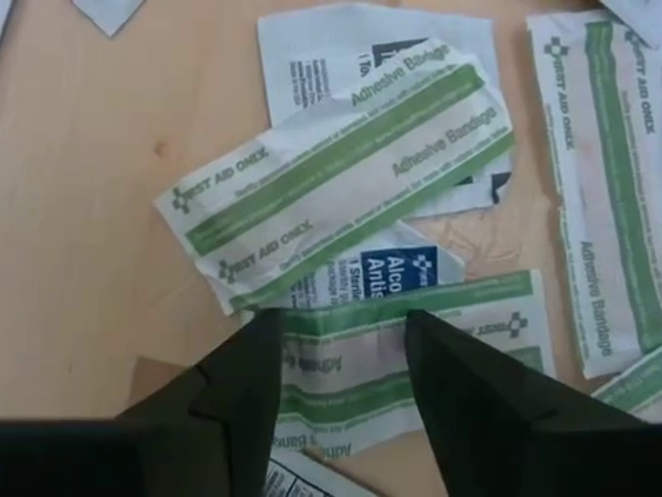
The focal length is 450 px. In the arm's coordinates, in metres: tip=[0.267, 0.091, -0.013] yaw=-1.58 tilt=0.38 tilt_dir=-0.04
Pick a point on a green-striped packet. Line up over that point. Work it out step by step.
Green-striped packet: pixel (363, 351)
Going straight down, the gripper lands at: (347, 327)
Error right in the image ≈ 0.004 m
Error up in the image ≈ -0.006 m
Image right, in the arm's axes = (cos(yaw), sin(yaw)) = (cos(-1.58), sin(-1.58)) = (-0.009, -1.000)
Image up, in the arm's axes = (-sin(yaw), cos(yaw)) = (1.000, -0.009)
Move = error right * image right + error up * image up = 0.004 * (-0.009, -1.000) + (-0.006) * (1.000, -0.009) = (-0.006, -0.004) m
Goal = tip + move = (0.267, 0.091) + (-0.006, -0.004) = (0.261, 0.087) m
Length of the move = sqrt((-0.006)^2 + (-0.004)^2) = 0.007 m
Lined up already (within 0.02 m)? 0.007 < 0.02, so yes
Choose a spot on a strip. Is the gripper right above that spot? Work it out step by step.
Strip: pixel (344, 181)
Going straight down, the gripper lands at: (347, 327)
Error right in the image ≈ -0.001 m
Error up in the image ≈ 0.036 m
Image right, in the arm's axes = (cos(yaw), sin(yaw)) = (cos(-1.58), sin(-1.58)) = (-0.009, -1.000)
Image up, in the arm's axes = (-sin(yaw), cos(yaw)) = (1.000, -0.009)
Move = error right * image right + error up * image up = -0.001 * (-0.009, -1.000) + 0.036 * (1.000, -0.009) = (0.036, 0.001) m
Goal = tip + move = (0.267, 0.091) + (0.036, 0.001) = (0.303, 0.092) m
Length of the move = sqrt(0.036^2 + 0.001^2) = 0.036 m
Lined up (within 0.02 m)? 0.036 >= 0.02, so no
